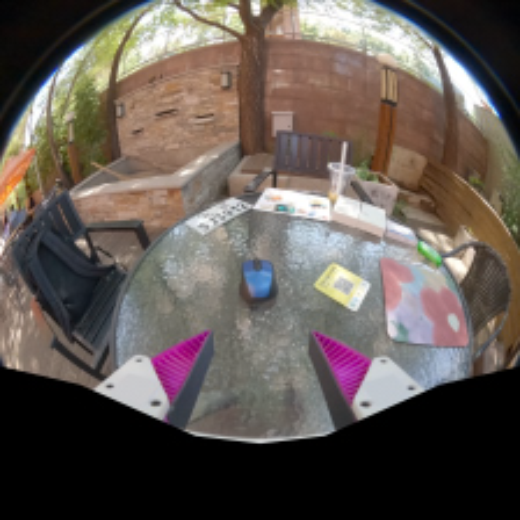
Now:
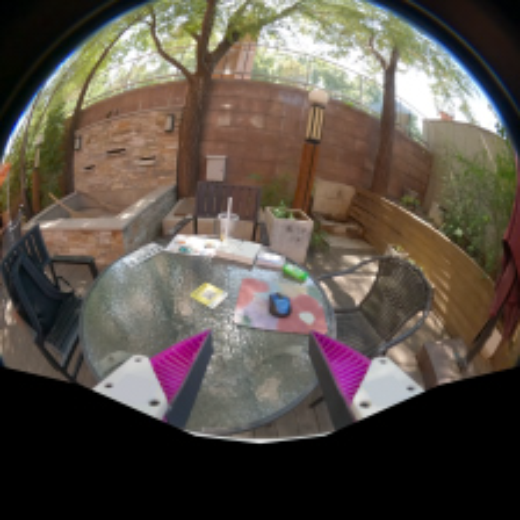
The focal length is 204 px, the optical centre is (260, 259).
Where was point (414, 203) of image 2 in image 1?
[480, 185]
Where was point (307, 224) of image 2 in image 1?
[392, 189]
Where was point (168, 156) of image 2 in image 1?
[228, 112]
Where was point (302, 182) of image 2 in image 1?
[382, 144]
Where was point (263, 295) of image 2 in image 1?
[411, 289]
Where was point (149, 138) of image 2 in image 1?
[204, 96]
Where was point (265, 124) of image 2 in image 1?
[331, 82]
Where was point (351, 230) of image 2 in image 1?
[424, 203]
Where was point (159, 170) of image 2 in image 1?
[219, 127]
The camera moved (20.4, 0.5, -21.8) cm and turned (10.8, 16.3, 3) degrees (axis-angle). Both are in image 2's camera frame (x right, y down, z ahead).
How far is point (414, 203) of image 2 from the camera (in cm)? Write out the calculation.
Match in image 1: (480, 185)
Lens distortion: too large to triangulate
Estimated depth ≈ 268.2 cm
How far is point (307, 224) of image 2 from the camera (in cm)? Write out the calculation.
Match in image 1: (392, 189)
Lens distortion: too large to triangulate
Estimated depth ≈ 201.8 cm
